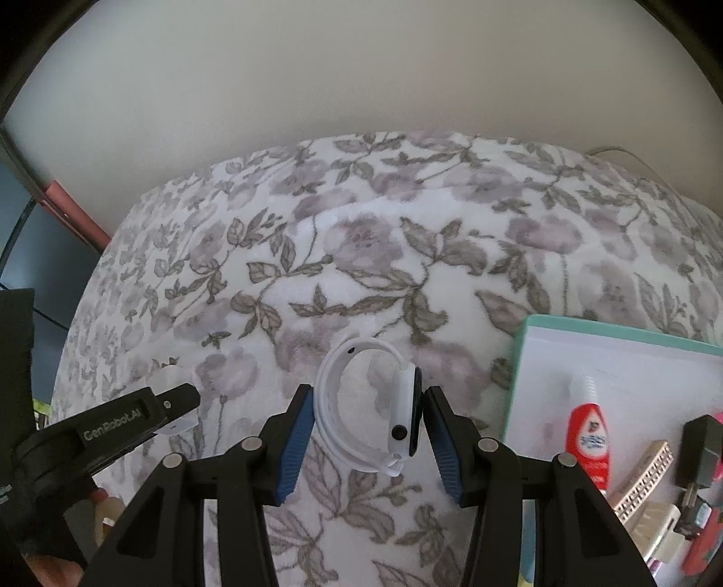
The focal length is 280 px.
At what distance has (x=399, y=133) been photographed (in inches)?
11.52

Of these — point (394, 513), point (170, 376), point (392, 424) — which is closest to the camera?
point (392, 424)

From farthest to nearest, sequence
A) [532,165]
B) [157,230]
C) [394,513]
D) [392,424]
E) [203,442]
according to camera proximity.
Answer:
[157,230], [532,165], [203,442], [394,513], [392,424]

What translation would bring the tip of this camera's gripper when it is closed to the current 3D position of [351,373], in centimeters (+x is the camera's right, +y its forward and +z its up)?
(-1.1, 5.8, -0.1)

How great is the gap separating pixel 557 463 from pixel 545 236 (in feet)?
0.631

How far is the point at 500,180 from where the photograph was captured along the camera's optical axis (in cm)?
22.5

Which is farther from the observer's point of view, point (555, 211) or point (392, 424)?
point (555, 211)

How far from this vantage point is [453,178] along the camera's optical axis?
239 millimetres

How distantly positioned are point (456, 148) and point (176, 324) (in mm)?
369

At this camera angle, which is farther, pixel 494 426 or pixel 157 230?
pixel 157 230

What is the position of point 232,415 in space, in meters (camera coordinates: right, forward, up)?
(-0.107, 0.196, -0.078)

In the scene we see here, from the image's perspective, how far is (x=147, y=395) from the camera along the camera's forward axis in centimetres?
10.0

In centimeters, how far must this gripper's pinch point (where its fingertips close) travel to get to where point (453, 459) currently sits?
6.0

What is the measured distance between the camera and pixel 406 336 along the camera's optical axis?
0.188 meters

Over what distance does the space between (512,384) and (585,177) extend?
259 mm

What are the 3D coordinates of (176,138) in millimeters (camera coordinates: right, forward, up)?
(-392, 382, 371)

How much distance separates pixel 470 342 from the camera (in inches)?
6.91

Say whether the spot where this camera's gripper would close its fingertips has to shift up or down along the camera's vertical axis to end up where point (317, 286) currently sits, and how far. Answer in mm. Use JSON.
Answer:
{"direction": "up", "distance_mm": 62}

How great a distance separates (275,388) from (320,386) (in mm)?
95

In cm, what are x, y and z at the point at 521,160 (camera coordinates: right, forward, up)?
(16.8, 23.1, 17.0)

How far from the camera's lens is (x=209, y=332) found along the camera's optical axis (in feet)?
0.765

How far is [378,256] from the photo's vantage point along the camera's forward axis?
0.219 metres

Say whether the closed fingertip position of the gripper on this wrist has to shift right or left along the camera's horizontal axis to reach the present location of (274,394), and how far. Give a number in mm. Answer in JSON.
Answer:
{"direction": "left", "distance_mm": 70}

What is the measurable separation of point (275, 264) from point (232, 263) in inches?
2.37

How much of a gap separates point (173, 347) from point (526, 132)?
0.492m

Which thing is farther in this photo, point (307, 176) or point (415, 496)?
point (307, 176)

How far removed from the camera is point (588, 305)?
0.159 metres
